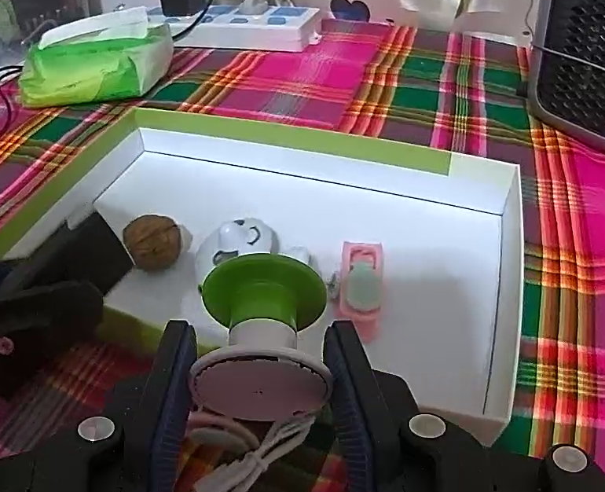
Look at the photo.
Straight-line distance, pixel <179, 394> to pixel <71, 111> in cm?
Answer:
distance from pixel <179, 394> to pixel <71, 111> is roughly 36.5 cm
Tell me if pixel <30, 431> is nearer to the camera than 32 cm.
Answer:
yes
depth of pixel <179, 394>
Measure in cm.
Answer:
The distance between the lens and pixel <179, 394> is 9.6 cm.
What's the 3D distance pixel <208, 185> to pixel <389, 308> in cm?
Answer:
The 3D distance between pixel <208, 185> and pixel <389, 308> comes to 13.6 cm.
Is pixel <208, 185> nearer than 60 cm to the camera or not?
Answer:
yes
